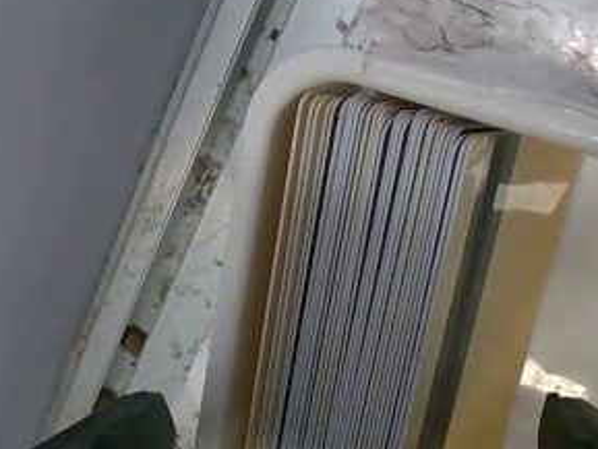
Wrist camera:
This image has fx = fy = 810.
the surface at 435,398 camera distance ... 14.2 centimeters
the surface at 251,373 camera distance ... 14.6 centimeters
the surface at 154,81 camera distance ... 24.4 centimeters
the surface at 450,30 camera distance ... 17.9 centimeters
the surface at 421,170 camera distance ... 12.6 centimeters
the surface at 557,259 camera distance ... 17.3 centimeters
